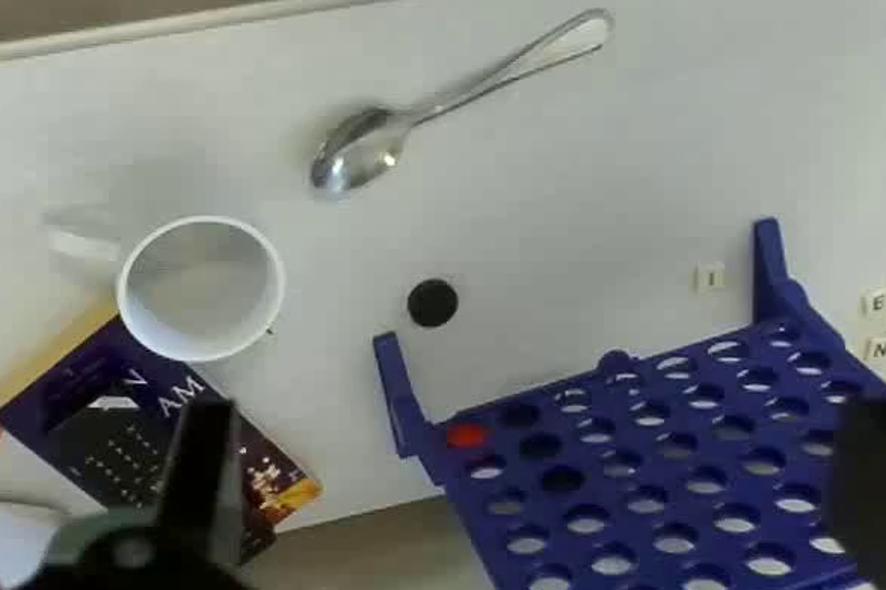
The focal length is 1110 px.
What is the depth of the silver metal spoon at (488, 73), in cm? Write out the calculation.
Real span ≈ 19.0 cm
Endpoints: (310, 177), (600, 9)
Apparent span = √((600 − 310)² + (177 − 9)²) = 335 px
Distance = focal length × real span / apparent span = 1110 × 19.0 / 335 = 63.0 cm
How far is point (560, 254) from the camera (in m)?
0.700
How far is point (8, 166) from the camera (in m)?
0.592
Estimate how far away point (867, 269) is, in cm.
75.8
